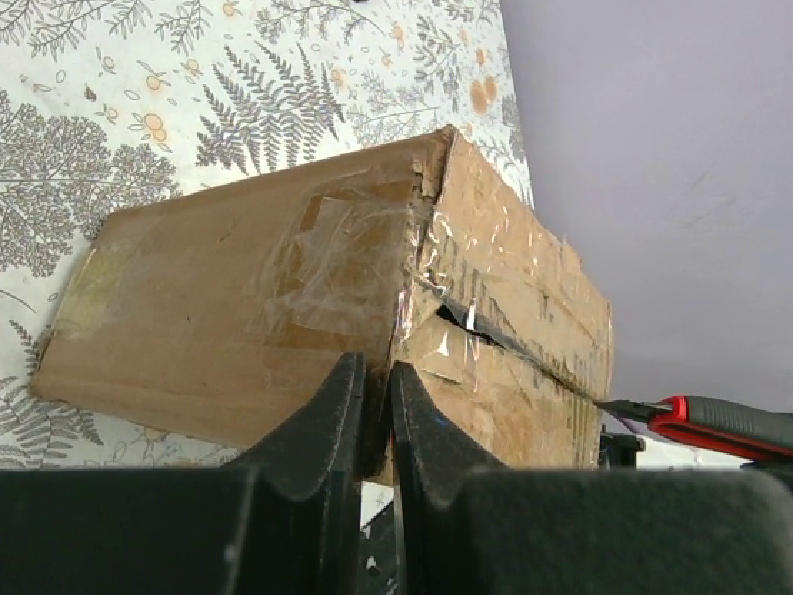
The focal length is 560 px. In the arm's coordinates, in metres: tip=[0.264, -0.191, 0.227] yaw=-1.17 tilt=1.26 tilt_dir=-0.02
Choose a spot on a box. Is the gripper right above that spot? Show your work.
Box: at (215, 302)
Spot straight below the gripper: (47, 383)
Offset right in the image ≈ -0.004 m
Offset up in the image ≈ 0.026 m
Image right, in the arm's axes = (cos(yaw), sin(yaw)) = (cos(-1.17), sin(-1.17)) = (0.390, -0.921)
Image up, in the arm's axes = (-sin(yaw), cos(yaw)) = (0.921, 0.390)
Move = offset right × image right + offset up × image up = -0.004 × (0.390, -0.921) + 0.026 × (0.921, 0.390) = (0.022, 0.014) m
Goal = tip + move = (0.264, -0.191) + (0.022, 0.014) = (0.286, -0.177) m
Distance to move = √(0.022² + 0.014²) = 0.026 m
Lined up (within 0.02 m)? 0.026 ≥ 0.02, so no
